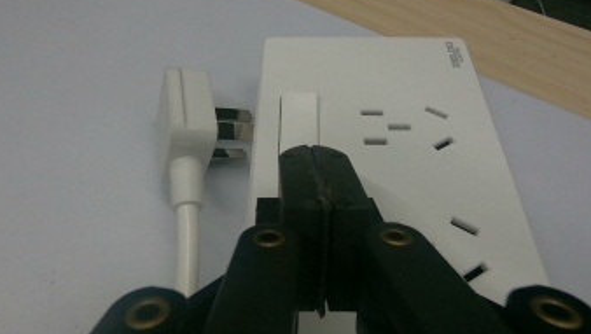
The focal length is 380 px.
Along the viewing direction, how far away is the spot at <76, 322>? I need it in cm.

12.3 centimeters

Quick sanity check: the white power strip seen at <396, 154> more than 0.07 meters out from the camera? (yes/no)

Yes

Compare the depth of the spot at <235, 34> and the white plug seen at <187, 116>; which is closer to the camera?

The white plug seen at <187, 116>

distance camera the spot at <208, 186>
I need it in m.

0.150 meters

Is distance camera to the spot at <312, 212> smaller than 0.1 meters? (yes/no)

Yes

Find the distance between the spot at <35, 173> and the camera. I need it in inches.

6.0 inches

